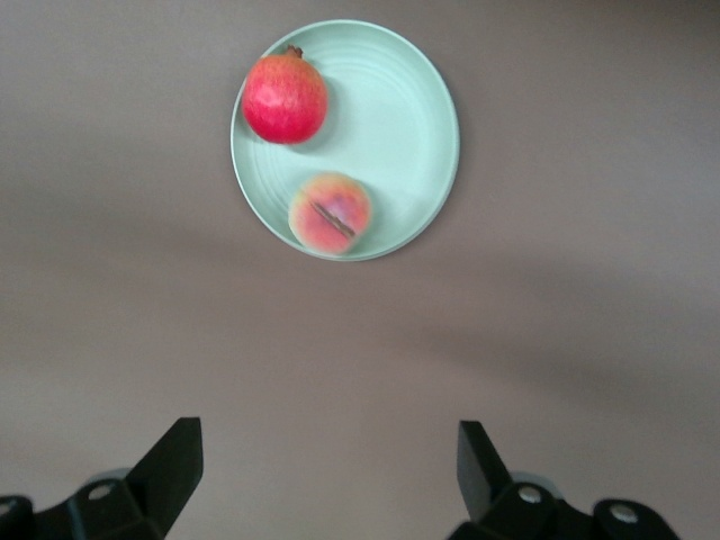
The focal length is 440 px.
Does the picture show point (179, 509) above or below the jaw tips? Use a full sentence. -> In the picture, point (179, 509) is below the jaw tips.
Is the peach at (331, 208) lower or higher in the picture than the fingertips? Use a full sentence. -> In the picture, the peach at (331, 208) appears higher than the fingertips.
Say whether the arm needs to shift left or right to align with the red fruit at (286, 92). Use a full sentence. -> Aligning the TCP with the red fruit at (286, 92) requires a shift to the left.
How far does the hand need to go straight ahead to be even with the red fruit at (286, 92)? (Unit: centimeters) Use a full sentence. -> The red fruit at (286, 92) lies ahead of the gripper tips, along the gripper axis, by 25.9 centimeters.
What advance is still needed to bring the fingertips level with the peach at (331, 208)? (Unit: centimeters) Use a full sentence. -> The forward offset of the peach at (331, 208) from the gripper's fingertips along the gripper's pointing direction is 26.8 centimeters.
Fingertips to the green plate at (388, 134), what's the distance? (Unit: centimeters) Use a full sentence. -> The distance separating the green plate at (388, 134) from the fingertips is 34.4 centimeters.
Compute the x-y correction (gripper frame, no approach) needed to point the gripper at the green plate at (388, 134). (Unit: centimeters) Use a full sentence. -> The sideways and vertical offset from the gripper's axis to the green plate at (388, 134) is 4.0 centimeters right and 16.6 centimeters up.
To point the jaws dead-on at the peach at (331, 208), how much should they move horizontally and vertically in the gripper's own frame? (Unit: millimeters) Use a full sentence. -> Aligning the claw with the peach at (331, 208) in the tool frame takes 17 millimeters left and 90 millimeters up.
